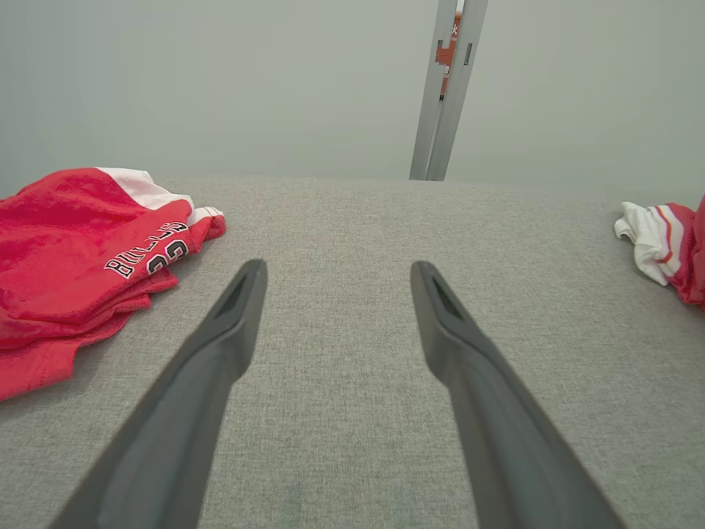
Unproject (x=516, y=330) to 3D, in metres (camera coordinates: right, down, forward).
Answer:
(0.108, 0.044, 0.245)

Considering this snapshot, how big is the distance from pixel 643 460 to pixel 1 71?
99.0cm

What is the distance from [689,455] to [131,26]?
0.830 metres

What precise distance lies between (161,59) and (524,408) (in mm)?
749

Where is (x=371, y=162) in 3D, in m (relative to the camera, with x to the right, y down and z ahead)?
(0.038, -0.210, 0.735)

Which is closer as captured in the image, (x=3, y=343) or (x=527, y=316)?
(x=3, y=343)

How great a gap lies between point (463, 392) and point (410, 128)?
696mm

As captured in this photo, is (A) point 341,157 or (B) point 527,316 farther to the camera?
(A) point 341,157

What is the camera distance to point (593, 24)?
612 millimetres

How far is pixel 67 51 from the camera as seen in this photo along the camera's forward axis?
56.5 centimetres

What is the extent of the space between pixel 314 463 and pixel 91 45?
0.758m

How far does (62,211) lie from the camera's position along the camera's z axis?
0.281 meters

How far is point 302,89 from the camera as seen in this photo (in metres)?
0.640

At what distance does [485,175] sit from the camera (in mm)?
770

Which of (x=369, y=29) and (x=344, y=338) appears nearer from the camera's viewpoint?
(x=344, y=338)

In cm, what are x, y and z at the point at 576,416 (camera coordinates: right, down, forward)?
(12.2, 8.3, 20.3)

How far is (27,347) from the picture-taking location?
0.598ft

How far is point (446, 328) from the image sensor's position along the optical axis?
82mm

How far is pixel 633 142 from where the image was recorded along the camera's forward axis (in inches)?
29.41

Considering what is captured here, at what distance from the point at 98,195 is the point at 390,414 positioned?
303mm

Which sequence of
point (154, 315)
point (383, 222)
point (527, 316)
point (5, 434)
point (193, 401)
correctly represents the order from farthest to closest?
point (383, 222)
point (527, 316)
point (154, 315)
point (5, 434)
point (193, 401)

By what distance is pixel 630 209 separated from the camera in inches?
14.74

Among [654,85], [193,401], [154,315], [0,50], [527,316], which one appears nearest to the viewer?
[193,401]
